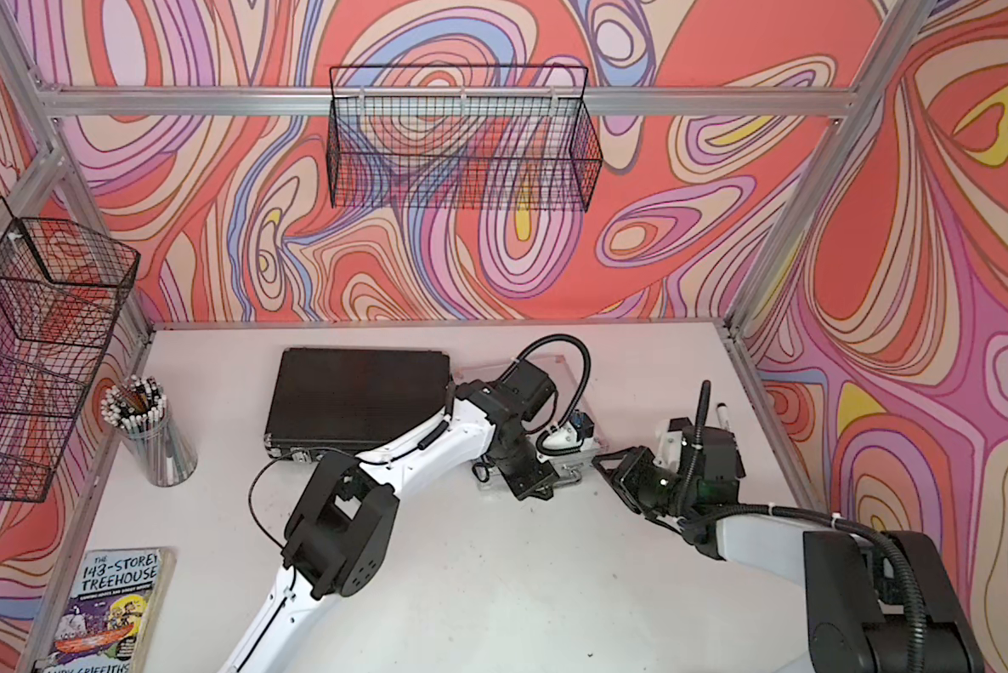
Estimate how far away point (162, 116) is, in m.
0.943
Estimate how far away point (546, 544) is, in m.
0.933
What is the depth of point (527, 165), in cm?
102.7
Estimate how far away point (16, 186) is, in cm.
87.1
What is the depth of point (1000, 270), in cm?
70.4
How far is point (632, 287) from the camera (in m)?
1.206
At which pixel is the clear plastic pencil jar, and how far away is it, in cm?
(135, 403), 91.1 cm
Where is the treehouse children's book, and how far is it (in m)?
(113, 616), 0.839 m
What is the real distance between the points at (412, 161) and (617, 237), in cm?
39.5
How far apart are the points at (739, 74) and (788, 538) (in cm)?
69.2
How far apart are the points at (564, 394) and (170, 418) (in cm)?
57.0
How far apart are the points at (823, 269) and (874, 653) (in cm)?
78.0
